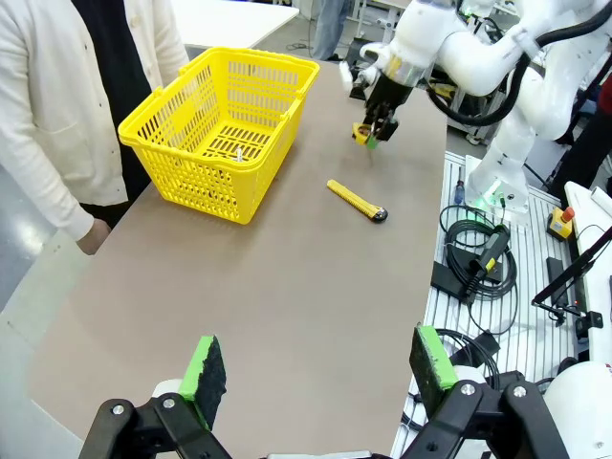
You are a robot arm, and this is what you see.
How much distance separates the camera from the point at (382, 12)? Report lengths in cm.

about 274 centimeters

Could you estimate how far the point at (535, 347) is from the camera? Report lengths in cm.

about 68 centimeters

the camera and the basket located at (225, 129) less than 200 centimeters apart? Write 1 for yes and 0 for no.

1

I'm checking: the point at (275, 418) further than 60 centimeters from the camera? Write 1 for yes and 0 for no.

0

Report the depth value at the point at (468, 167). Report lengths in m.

about 1.02 meters

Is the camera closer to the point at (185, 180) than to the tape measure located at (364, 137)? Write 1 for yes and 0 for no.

1

